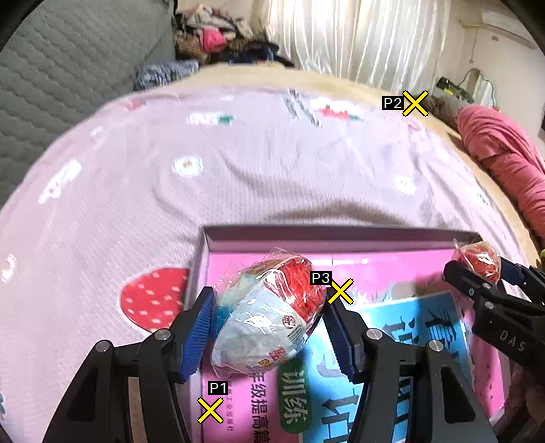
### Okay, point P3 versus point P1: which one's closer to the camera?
Point P1.

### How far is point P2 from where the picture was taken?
112.7 cm.

